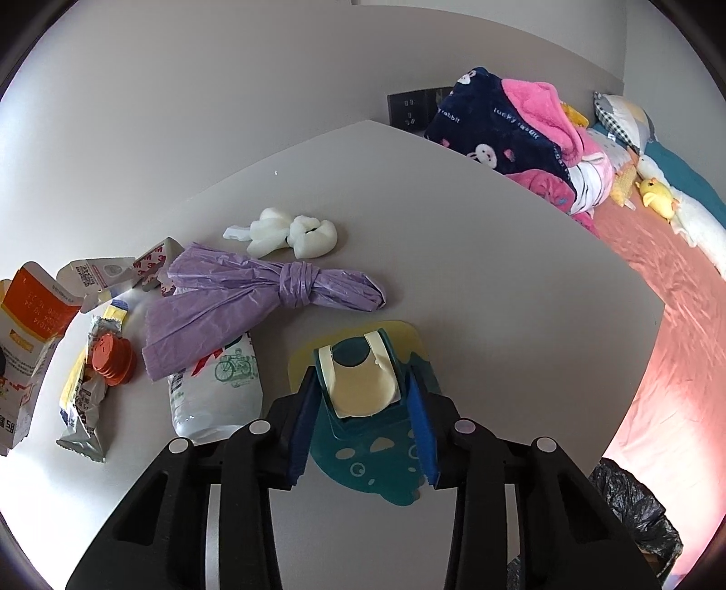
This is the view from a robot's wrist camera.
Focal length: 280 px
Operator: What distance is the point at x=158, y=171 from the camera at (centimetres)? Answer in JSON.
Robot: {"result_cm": 26.9}
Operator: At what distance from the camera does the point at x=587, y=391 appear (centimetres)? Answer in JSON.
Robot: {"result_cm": 12.9}
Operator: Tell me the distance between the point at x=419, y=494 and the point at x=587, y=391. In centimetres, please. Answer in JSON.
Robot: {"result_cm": 12.2}
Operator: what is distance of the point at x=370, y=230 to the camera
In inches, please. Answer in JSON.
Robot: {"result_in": 9.0}
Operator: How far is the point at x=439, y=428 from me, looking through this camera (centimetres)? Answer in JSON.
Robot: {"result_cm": 8.1}
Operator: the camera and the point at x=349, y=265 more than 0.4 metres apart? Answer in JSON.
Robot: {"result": false}
